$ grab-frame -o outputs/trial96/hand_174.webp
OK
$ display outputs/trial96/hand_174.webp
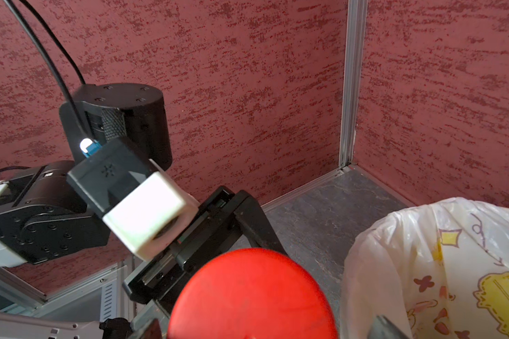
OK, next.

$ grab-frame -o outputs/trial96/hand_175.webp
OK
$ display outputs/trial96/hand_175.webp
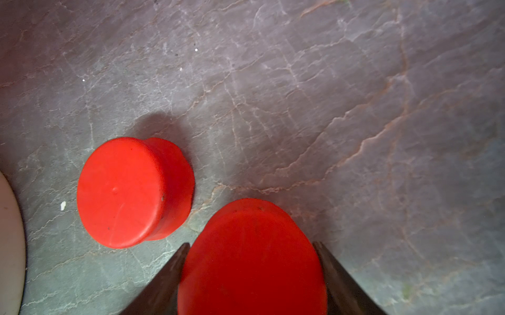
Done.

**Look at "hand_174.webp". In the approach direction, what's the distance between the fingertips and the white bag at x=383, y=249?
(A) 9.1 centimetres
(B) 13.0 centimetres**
B

